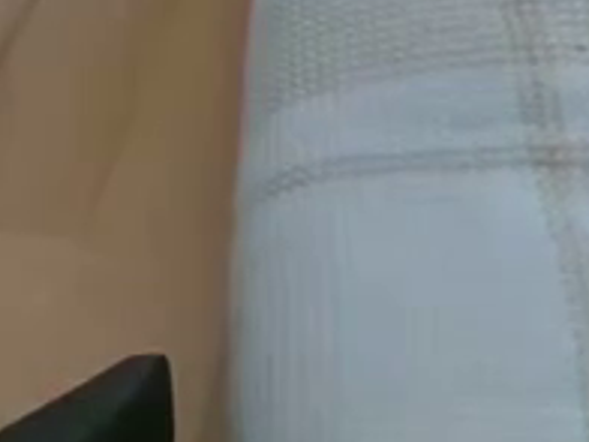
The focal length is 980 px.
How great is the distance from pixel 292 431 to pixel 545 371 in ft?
0.087

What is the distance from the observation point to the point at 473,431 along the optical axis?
95mm

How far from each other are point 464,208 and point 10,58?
91 millimetres

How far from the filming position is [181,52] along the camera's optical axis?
167mm

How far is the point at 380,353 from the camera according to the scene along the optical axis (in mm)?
102

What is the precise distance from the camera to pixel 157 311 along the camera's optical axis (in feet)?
0.439

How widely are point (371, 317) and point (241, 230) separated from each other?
2.7 cm

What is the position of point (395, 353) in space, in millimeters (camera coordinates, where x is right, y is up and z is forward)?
(11, -14, 102)

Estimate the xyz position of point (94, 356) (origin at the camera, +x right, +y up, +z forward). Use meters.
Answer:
(-0.026, -0.018, 0.129)

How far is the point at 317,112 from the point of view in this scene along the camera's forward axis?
4.87 inches

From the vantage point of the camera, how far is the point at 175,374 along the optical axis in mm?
128

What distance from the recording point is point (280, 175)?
122 millimetres

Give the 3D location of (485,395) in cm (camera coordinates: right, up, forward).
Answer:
(2.0, -1.8, 9.8)

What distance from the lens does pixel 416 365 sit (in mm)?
101

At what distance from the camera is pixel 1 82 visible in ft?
0.534

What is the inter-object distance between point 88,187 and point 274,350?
0.053m
